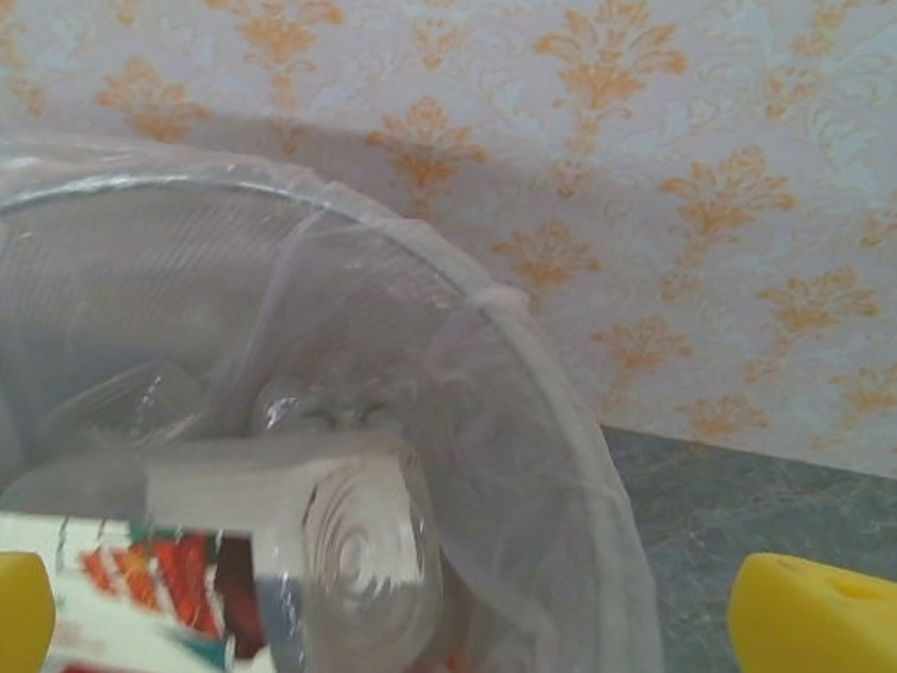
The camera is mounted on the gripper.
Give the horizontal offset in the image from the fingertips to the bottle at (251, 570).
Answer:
Around 0.031 meters left.
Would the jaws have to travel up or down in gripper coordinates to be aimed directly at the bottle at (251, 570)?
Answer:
The gripper should go down.
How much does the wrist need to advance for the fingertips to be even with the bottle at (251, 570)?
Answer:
0.042 meters ahead.
